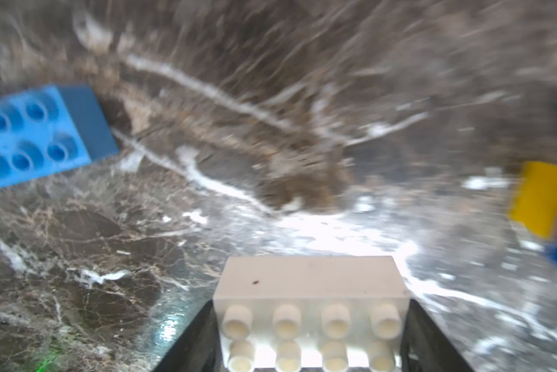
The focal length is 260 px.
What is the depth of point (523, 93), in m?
0.129
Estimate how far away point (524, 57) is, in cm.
12.4
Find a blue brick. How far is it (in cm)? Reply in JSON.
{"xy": [33, 135], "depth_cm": 10.8}
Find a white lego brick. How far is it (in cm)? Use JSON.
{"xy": [318, 310], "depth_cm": 8.3}
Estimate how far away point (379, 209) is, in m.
0.145
